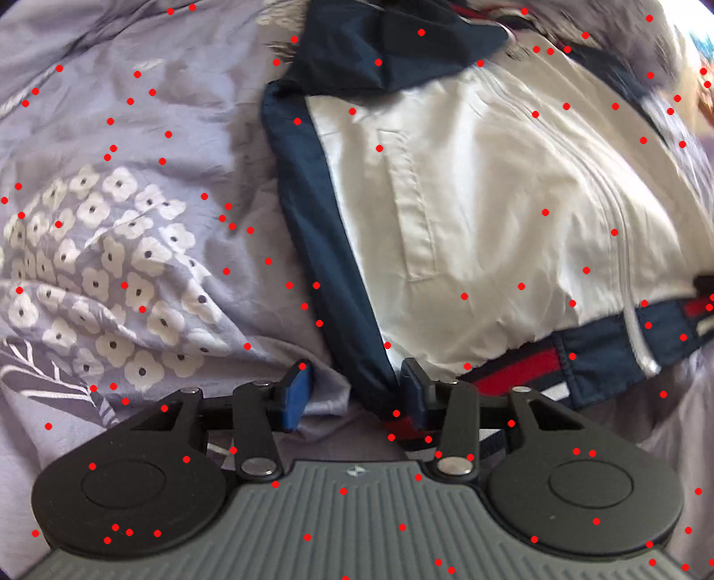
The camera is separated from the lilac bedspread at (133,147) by 7.2 inches.
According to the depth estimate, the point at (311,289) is 6.6 inches from the camera.
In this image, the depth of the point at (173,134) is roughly 8.1 inches.
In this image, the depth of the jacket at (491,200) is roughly 7.6 inches.
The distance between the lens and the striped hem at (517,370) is 6.4 inches.
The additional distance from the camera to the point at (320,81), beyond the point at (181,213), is 3.1 inches.
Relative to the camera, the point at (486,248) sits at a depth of 7.0 inches.
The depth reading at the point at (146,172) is 7.2 inches.
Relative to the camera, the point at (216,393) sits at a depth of 5.9 inches.
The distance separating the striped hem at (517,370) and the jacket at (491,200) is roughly 4.1 inches.
